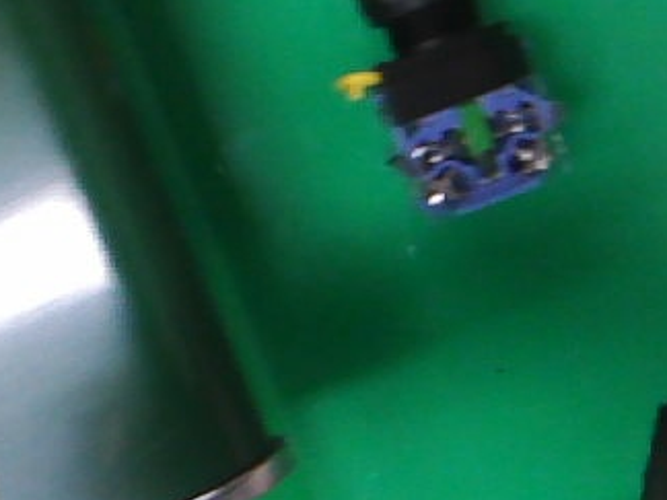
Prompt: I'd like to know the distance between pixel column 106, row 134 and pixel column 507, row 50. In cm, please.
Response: 9.2

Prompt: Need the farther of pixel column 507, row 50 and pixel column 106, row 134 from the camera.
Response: pixel column 507, row 50

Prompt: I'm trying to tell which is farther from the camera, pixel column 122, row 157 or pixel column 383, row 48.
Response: pixel column 383, row 48

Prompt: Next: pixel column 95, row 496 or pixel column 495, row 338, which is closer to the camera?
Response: pixel column 95, row 496

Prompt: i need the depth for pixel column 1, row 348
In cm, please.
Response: 18.0

